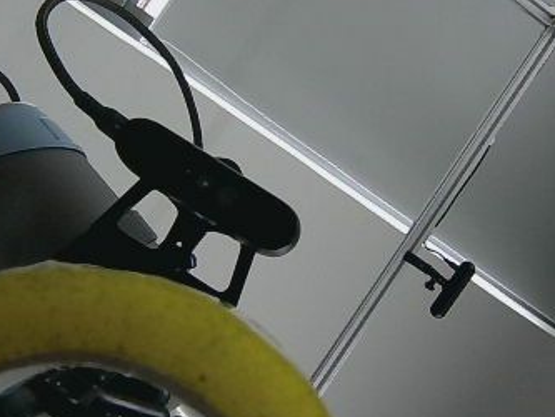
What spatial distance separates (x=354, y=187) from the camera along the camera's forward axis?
2.80m

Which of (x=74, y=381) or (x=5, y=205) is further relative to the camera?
(x=5, y=205)

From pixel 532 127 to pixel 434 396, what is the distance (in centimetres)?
108.5

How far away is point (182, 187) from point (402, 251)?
1.16m

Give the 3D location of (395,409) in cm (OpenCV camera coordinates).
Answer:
(44.8, 75.4, 299.4)

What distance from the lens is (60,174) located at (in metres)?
0.43

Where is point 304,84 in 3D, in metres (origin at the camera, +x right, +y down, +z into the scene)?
(0.095, -0.442, 2.725)

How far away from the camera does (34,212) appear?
40.5cm

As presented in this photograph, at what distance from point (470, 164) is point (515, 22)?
1.50 meters

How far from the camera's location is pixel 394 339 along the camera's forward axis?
2935 millimetres

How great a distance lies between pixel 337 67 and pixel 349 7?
0.708 feet

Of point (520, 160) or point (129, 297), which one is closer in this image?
point (129, 297)

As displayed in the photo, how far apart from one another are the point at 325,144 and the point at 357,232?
1.104 ft

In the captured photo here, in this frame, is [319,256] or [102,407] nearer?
[102,407]

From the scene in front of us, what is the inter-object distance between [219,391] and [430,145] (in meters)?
2.75

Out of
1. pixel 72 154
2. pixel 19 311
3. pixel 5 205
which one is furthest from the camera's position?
pixel 72 154

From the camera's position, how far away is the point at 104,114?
371mm

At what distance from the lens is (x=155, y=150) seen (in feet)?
1.14

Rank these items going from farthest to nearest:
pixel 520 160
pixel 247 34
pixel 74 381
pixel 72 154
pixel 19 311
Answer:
pixel 520 160 > pixel 247 34 > pixel 72 154 > pixel 74 381 > pixel 19 311

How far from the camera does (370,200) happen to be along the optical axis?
2811 mm

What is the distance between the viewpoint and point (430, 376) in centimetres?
298.7

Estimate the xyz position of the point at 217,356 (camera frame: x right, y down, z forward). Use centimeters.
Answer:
(-1.1, 2.8, 15.0)

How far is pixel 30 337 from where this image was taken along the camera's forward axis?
0.15 metres
